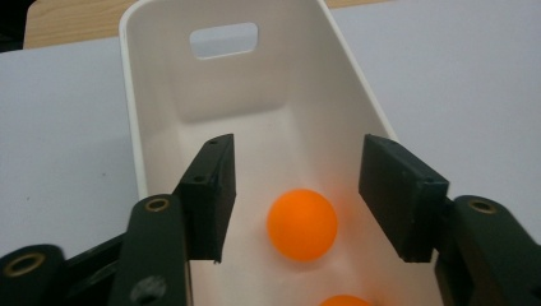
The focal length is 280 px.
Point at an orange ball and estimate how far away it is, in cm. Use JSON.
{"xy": [301, 219], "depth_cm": 16.1}
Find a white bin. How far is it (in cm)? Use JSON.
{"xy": [282, 93], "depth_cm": 20.9}
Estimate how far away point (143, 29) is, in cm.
13.7
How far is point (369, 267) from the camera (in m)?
0.152
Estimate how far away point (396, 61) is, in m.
0.261
